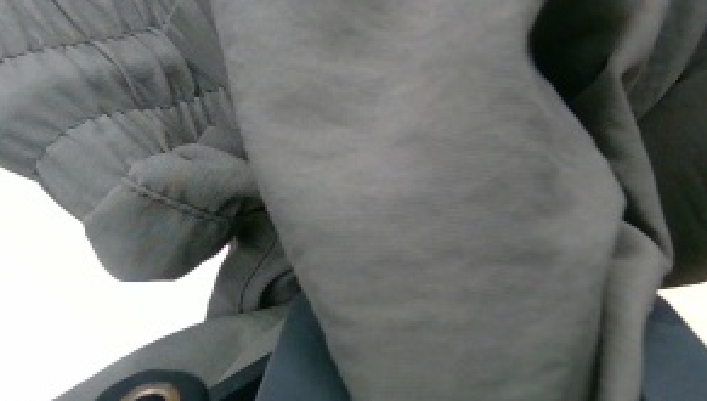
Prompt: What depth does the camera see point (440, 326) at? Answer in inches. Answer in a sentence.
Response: That's 2.4 inches.

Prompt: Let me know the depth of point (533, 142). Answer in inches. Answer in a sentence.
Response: Its depth is about 2.4 inches.

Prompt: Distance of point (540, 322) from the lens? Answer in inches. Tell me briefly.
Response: 2.4 inches.

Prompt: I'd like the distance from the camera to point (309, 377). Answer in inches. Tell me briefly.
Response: Looks like 2.6 inches.

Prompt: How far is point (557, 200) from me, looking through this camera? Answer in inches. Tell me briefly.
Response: About 2.5 inches from the camera.

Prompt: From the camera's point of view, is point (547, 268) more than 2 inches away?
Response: Yes.

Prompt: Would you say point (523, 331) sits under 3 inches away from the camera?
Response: Yes.

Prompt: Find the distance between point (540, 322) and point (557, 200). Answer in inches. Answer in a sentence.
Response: The distance is about 0.6 inches.

